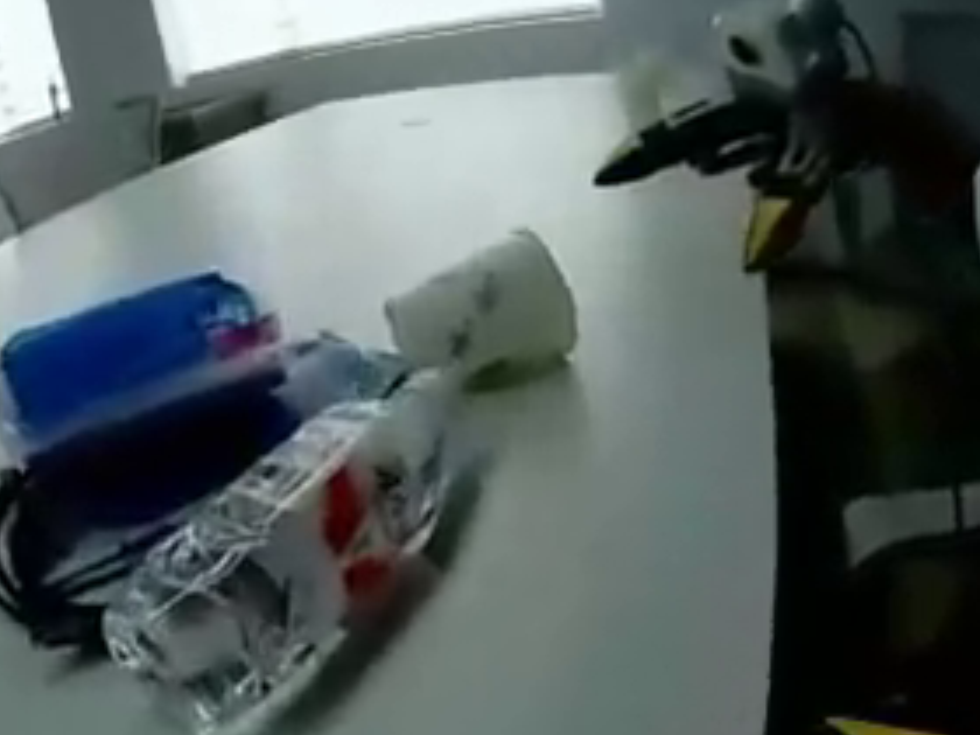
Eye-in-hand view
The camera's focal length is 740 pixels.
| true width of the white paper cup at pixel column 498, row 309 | 6 cm. |
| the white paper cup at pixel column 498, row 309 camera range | 36 cm. |
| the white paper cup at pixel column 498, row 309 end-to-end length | 9 cm. |
